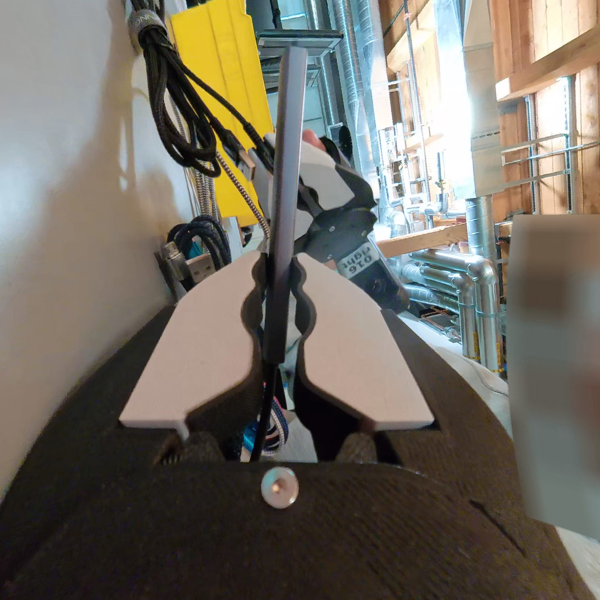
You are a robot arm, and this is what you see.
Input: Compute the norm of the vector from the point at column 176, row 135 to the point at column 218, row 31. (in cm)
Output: ~33.2 cm.
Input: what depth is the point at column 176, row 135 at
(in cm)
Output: ~16.2 cm.
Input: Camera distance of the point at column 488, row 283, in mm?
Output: ~2596 mm.
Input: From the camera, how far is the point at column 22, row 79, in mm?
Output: ~76 mm.
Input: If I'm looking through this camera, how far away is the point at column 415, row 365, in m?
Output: ~0.078 m.
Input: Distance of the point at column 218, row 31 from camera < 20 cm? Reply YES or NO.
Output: NO.
